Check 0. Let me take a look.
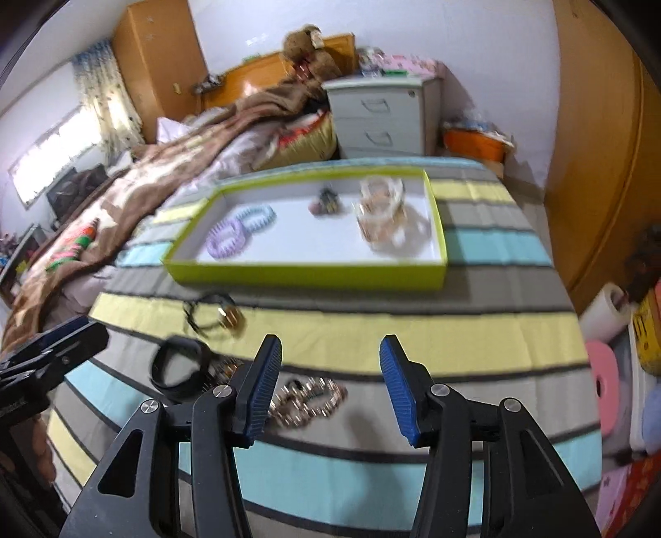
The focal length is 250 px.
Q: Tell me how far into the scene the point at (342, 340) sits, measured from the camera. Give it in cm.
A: ~17.6 cm
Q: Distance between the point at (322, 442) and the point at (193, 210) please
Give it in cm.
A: ~39.1 cm
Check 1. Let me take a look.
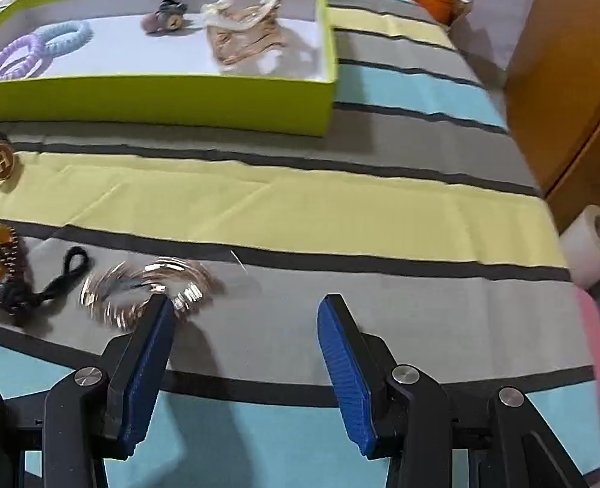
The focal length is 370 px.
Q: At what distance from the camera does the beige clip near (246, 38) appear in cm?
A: ~18.4 cm
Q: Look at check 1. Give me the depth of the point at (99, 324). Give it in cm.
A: ~11.9 cm
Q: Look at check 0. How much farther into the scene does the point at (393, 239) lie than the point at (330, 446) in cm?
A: ~10.4 cm
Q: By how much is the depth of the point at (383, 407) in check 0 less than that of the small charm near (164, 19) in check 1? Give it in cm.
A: 7.4 cm
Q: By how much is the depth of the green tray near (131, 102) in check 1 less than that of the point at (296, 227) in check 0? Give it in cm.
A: 11.0 cm
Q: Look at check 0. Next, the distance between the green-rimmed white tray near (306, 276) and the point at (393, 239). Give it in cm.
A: ~9.2 cm
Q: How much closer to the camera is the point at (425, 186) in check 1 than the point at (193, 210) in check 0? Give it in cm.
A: 19.7 cm
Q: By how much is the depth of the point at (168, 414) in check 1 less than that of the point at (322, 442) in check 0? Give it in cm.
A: 2.4 cm
